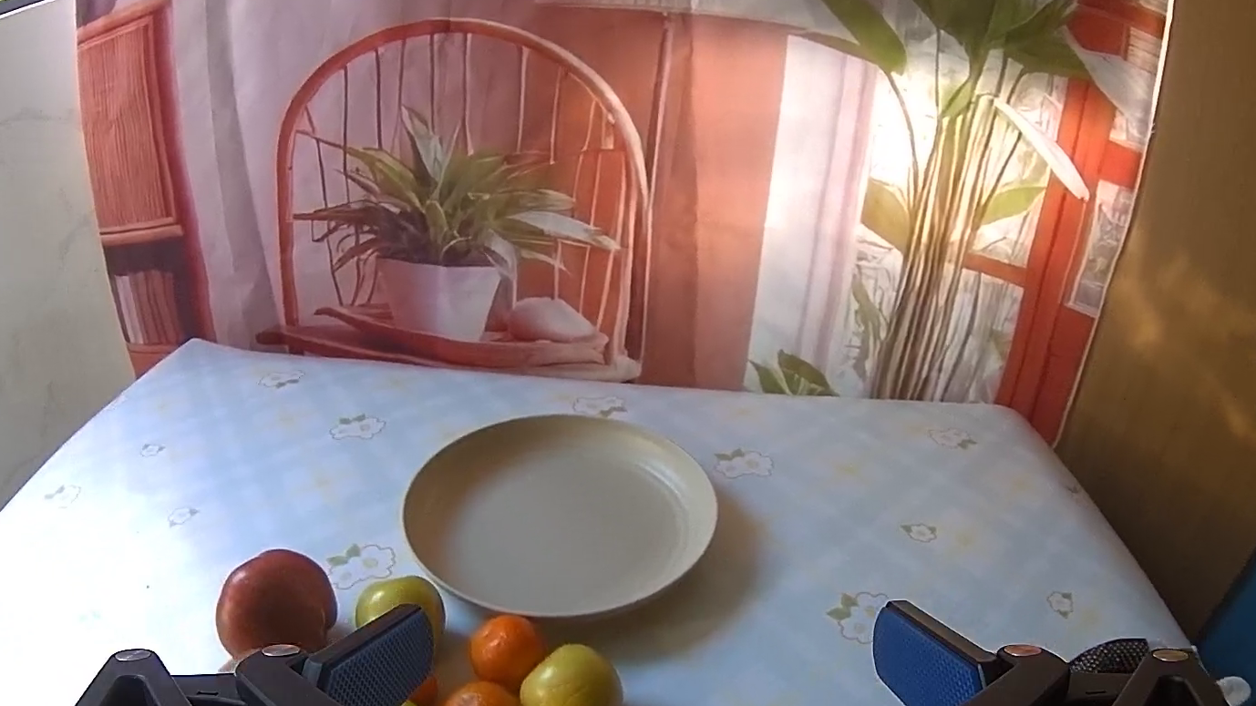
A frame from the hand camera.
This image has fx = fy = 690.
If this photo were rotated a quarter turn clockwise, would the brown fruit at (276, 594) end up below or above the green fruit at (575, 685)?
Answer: above
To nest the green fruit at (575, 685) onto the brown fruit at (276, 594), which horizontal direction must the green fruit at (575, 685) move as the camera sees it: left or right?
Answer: left
